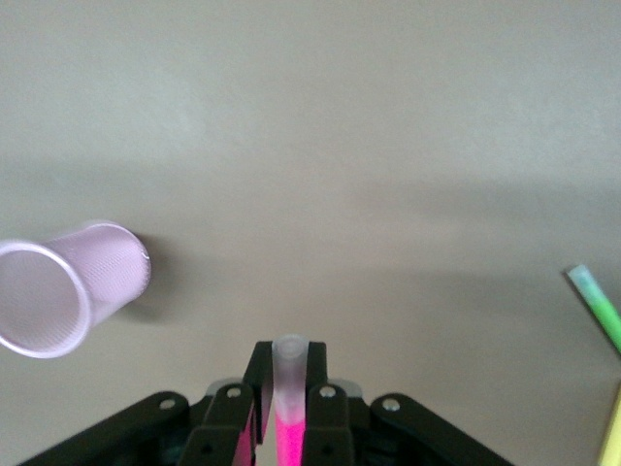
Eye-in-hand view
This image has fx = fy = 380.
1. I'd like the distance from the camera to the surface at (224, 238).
35.5 centimeters
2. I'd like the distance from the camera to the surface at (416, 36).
30.5 centimeters
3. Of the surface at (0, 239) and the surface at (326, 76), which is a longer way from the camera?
the surface at (0, 239)
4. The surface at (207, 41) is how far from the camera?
31.6 centimeters
